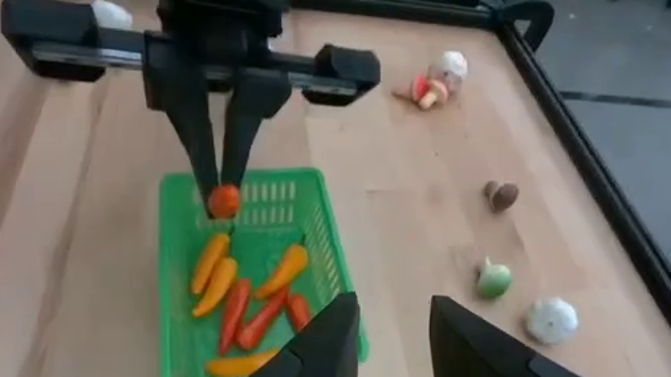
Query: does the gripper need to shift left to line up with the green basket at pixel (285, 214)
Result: yes
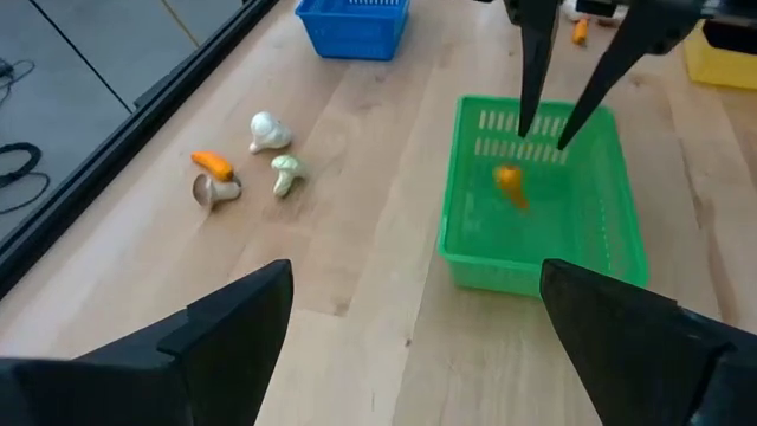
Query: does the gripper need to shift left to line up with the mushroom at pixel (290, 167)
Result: yes
